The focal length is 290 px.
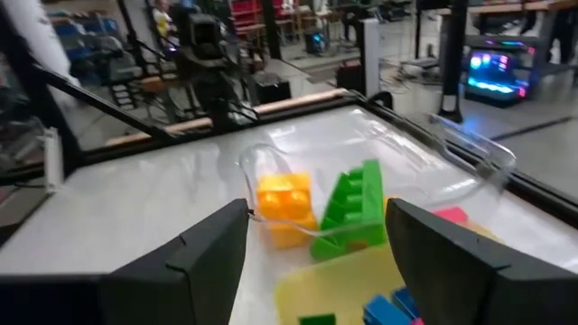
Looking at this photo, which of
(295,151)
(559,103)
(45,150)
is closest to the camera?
(295,151)

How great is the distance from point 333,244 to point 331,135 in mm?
381

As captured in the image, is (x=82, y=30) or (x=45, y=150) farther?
(x=82, y=30)

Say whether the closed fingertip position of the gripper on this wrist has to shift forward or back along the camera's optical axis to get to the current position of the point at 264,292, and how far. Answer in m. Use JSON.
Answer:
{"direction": "forward", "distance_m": 0.195}

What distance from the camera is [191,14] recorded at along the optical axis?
534mm

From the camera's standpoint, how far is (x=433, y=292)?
0.078m

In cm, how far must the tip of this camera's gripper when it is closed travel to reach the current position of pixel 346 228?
19.0

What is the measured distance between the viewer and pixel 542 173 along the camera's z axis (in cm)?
206.2

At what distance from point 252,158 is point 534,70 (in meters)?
3.863

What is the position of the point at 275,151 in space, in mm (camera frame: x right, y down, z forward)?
(-29, -25, 618)

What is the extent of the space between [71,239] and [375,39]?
3.252 meters

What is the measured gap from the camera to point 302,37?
15.562ft

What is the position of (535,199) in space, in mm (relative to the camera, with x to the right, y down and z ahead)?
(307, 46, 362)

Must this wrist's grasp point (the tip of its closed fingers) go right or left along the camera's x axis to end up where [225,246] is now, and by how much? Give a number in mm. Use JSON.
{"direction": "left", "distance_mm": 27}

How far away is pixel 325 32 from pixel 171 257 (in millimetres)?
5107

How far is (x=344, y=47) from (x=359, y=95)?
4.254 metres

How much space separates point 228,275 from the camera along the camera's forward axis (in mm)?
80

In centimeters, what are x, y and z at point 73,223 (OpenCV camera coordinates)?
(-35.9, 10.0, 48.2)

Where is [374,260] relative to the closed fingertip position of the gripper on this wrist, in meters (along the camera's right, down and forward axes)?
(0.062, 0.065, 0.140)

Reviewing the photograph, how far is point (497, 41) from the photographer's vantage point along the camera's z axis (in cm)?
322.1

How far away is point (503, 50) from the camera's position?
10.535 ft

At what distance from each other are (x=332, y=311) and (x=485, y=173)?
33.6 centimetres

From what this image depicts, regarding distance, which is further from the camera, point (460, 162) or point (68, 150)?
point (68, 150)

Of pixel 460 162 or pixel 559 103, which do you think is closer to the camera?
pixel 460 162

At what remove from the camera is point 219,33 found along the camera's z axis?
1.811 feet

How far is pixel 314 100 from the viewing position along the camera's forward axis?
2.829 ft

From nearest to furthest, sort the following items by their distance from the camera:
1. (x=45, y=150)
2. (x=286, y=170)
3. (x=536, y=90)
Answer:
(x=286, y=170) < (x=45, y=150) < (x=536, y=90)
